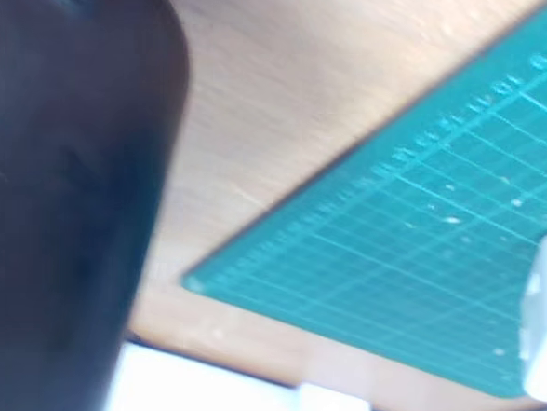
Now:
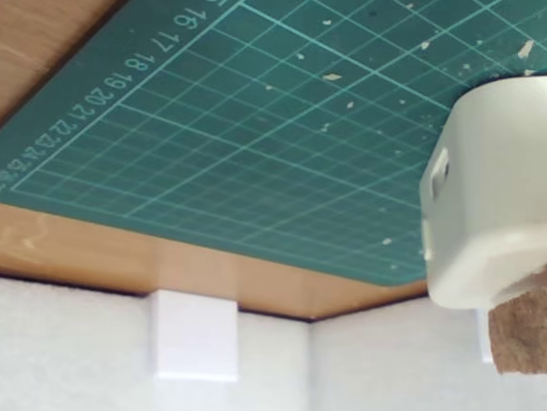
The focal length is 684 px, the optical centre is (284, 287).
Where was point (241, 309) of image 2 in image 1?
[373, 410]
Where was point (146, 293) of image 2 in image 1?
[295, 385]
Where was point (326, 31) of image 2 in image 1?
[450, 192]
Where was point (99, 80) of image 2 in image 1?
[298, 217]
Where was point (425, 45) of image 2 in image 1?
[518, 202]
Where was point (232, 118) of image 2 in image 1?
[382, 245]
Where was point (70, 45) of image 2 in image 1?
[286, 196]
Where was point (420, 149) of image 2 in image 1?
[519, 274]
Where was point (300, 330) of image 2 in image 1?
out of view
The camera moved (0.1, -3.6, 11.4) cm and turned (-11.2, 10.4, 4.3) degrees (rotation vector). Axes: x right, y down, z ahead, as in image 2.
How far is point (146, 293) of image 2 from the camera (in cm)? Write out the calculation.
Match in image 1: (295, 385)
Lens distortion: small
With the camera's turn undone = (295, 385) rotated by (11.2, -10.4, -4.3) degrees = (172, 254)
Disparity in y = 254 − 293 = -39 px
Pixels from centre = 254 − 287 = -33 px
Depth = (focal length × move down − pixels from centre × move ahead) / disparity = (684 × (-3.6) − (-33) × 11.4) / (-39) = (-2462.4 − (-376.2)) / (-39) = -2086.2 / (-39) = 53.5 cm
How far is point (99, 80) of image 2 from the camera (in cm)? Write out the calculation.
Match in image 1: (298, 217)
Lens distortion: small
With the camera's turn undone = (298, 217) rotated by (11.2, -10.4, -4.3) degrees = (160, 79)
Disparity in x = 160 − 99 = 61 px
Pixels from centre = 160 − 284 = -124 px
Depth = (focal length × move right − pixels from centre × move ahead) / disparity = (684 × 0.1 − (-124) × 11.4) / 61 = (68.4 − (-1413.6)) / 61 = 1482 / 61 = 24.3 cm
